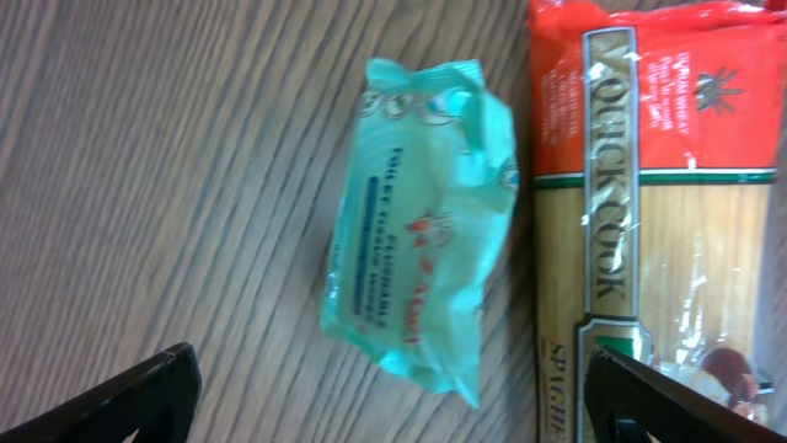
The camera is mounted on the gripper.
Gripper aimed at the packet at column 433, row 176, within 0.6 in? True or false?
False

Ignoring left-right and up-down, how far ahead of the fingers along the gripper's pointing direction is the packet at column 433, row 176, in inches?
1.9

